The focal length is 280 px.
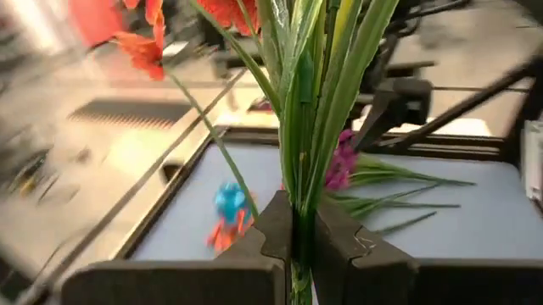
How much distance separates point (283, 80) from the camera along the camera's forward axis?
0.323ft

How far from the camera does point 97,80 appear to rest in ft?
12.456

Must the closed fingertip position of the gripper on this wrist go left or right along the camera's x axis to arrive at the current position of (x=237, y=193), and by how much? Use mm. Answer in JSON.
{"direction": "left", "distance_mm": 77}

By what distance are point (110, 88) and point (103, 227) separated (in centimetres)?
247.1

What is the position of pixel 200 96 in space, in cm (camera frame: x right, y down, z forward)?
(-80.4, -64.7, 300.9)

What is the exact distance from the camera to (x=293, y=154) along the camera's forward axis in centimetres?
9.7

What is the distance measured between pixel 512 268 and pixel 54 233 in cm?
224.7

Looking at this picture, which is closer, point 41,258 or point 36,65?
point 41,258

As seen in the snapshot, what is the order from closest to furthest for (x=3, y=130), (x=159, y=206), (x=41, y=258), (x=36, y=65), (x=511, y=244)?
(x=511, y=244)
(x=159, y=206)
(x=41, y=258)
(x=3, y=130)
(x=36, y=65)

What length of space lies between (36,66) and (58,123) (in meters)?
2.264

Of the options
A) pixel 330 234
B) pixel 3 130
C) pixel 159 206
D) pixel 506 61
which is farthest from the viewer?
pixel 3 130

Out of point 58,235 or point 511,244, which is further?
point 58,235

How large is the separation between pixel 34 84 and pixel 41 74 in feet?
1.404

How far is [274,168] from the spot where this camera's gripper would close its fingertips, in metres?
0.560

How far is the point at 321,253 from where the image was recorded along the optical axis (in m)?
0.074

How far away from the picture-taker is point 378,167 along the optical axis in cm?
59.0

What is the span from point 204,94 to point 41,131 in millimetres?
1690

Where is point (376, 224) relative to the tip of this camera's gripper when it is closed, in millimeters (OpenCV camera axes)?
(180, 110, 401)

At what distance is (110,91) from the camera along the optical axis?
11.297ft

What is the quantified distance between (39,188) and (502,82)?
9.044ft

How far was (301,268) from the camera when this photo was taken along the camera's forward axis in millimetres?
94

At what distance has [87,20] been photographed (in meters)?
4.372

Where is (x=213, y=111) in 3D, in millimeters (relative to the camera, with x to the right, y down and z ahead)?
(-591, -427, 2679)

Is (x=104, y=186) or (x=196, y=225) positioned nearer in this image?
(x=196, y=225)

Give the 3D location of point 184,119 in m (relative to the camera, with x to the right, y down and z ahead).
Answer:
(-0.863, -0.340, 2.646)

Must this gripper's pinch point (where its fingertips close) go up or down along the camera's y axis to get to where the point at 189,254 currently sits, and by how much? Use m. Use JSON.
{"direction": "down", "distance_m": 0.166}

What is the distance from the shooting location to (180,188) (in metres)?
0.652
